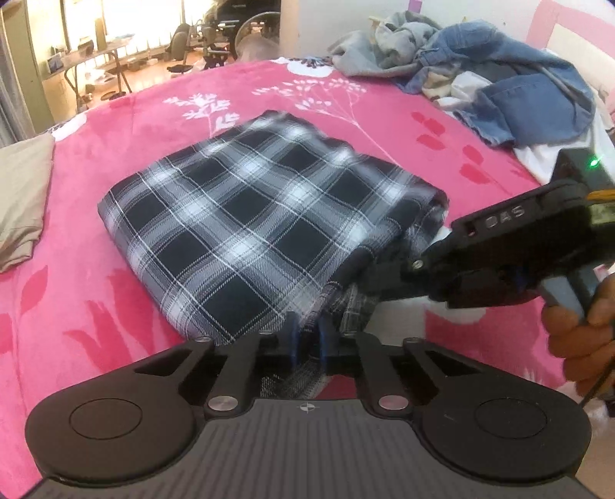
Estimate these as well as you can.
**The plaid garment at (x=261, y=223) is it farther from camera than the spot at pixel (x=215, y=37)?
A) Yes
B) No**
B)

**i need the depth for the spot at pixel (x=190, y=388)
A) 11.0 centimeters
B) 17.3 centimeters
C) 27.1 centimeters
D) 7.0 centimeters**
D)

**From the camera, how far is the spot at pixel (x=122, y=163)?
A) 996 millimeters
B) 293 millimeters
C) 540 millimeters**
B)

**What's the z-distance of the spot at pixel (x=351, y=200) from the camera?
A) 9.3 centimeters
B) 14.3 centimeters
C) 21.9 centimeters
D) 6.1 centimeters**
C)

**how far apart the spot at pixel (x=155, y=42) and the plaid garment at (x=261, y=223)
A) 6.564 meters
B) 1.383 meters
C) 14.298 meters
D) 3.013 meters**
D)

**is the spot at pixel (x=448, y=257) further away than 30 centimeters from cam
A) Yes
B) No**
B)

